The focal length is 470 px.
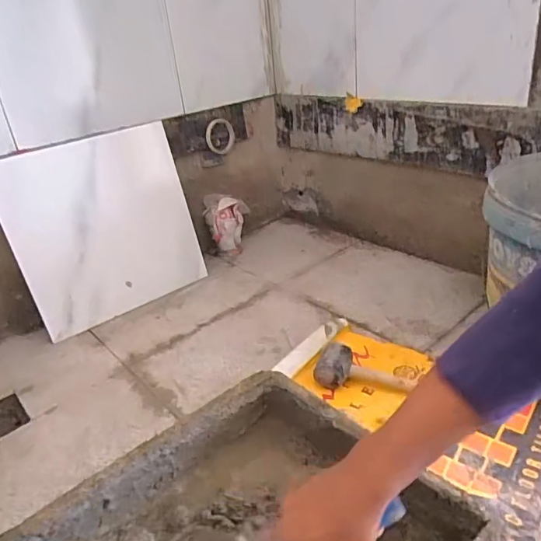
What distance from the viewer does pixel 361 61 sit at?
1162 millimetres

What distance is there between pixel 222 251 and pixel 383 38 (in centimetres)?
66.7

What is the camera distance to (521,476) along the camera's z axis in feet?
2.053

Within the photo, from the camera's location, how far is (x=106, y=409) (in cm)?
84.6

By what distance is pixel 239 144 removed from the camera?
4.270 ft

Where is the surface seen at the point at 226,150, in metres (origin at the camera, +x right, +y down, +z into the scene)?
(-0.120, -0.327, 1.286)

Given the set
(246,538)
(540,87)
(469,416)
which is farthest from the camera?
(540,87)

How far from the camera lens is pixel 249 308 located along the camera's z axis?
106.8cm

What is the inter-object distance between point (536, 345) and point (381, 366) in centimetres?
50.7

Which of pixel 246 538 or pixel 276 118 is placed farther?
pixel 276 118

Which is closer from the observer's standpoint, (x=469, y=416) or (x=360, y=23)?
(x=469, y=416)

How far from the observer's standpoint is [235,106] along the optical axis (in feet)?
4.087

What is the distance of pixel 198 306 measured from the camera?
108.6cm

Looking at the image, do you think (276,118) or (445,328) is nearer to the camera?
(445,328)

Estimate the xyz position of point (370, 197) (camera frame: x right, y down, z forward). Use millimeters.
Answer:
(275, -202, 1298)

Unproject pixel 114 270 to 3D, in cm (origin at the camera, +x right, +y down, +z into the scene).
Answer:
(-38.8, 0.1, 117.6)

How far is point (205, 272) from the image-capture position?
1.278m

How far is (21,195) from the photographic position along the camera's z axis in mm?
979

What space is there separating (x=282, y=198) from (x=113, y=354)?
73.8 centimetres

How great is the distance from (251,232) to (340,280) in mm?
431

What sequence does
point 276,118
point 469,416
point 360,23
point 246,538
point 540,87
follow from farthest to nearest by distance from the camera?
point 276,118, point 360,23, point 540,87, point 246,538, point 469,416

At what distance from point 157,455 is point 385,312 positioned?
57.5 centimetres

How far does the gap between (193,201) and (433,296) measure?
652mm
